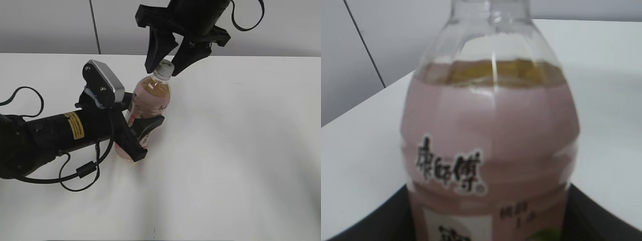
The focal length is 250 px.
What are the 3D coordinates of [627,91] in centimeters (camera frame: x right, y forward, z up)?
(20.0, 34.1, 2.7)

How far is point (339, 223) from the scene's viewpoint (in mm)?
257

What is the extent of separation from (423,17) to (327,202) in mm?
466

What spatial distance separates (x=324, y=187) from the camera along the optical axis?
0.30 m

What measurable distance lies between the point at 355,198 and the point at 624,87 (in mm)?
375

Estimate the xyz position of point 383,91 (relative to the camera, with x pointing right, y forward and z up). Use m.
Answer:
(-0.190, 0.482, 0.039)

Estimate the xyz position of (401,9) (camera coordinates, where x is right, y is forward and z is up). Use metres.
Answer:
(-0.181, 0.560, 0.230)

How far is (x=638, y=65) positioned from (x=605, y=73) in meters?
0.05

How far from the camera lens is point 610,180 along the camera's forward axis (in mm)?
239

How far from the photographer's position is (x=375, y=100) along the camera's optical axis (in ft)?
1.51

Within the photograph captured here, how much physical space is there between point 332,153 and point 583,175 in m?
0.33

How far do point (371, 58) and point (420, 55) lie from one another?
4.90 inches

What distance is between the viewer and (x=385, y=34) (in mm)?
549

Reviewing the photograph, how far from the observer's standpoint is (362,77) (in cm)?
53.6

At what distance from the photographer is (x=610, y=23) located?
53.9 centimetres

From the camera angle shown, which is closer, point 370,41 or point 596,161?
point 596,161

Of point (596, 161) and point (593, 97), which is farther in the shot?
point (593, 97)

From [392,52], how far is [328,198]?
371mm

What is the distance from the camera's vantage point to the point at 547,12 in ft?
2.17

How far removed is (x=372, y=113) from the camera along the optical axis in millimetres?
425

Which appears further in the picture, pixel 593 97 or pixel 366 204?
pixel 593 97

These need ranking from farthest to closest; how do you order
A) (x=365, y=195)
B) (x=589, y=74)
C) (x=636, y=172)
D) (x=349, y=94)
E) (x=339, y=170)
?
1. (x=349, y=94)
2. (x=589, y=74)
3. (x=339, y=170)
4. (x=365, y=195)
5. (x=636, y=172)

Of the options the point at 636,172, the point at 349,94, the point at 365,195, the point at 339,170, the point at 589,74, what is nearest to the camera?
the point at 636,172
